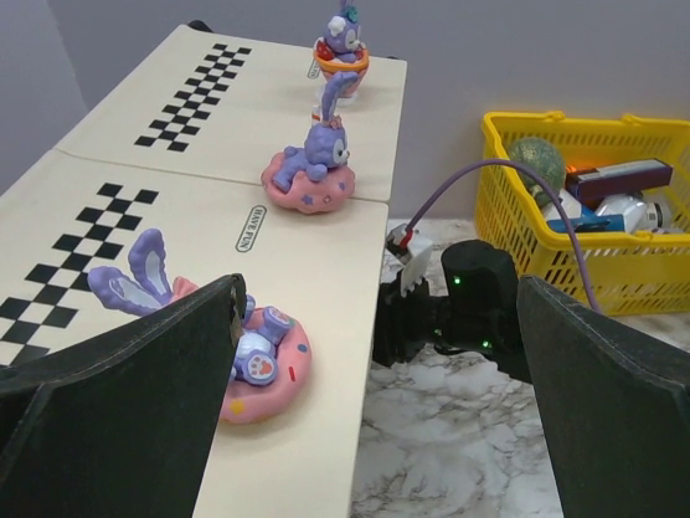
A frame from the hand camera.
How far is it, along the gripper's heading, from the fingertips to the figurine located at (340, 51)?
29.1 cm
Which way should the end effector shift to line up with the figurine located at (340, 51), left or right?
left
